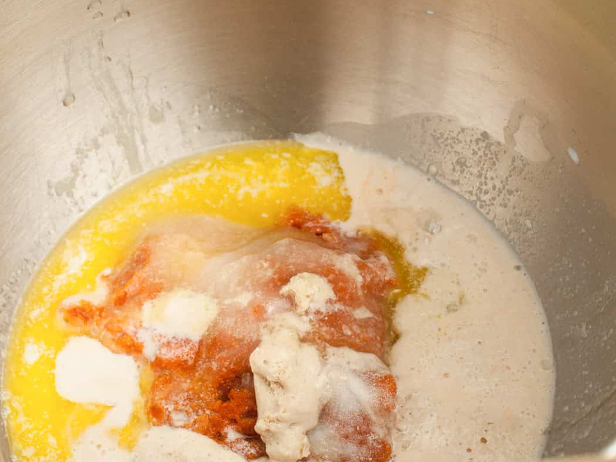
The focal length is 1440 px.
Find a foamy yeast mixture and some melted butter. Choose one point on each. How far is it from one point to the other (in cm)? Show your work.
Foamy yeast mixture: at (429, 358), depth ≈ 41.5 cm
Melted butter: at (110, 242), depth ≈ 45.2 cm
Offset in the image plane ≈ 10.0 cm
Depth offset = 45.2 - 41.5 = 3.7 cm
Distance = √(offset in the image plane² + depth offset²) = √(10.0² + 3.7²) = 10.7 cm
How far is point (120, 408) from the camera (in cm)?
41.1
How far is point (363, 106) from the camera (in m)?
0.464
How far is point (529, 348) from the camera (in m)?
0.416
